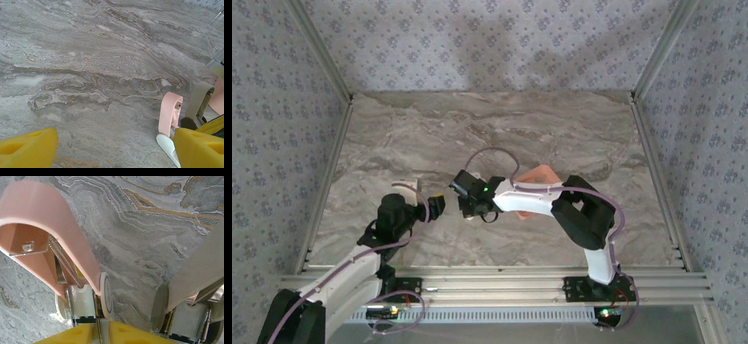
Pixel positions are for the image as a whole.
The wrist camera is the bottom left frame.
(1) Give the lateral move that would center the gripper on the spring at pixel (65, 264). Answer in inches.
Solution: 0.6 inches left
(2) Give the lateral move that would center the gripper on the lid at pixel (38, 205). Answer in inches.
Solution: 0.7 inches left
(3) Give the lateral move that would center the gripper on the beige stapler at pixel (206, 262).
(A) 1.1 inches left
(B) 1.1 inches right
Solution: B
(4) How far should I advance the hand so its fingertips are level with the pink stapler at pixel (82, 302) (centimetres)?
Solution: 0.5 centimetres
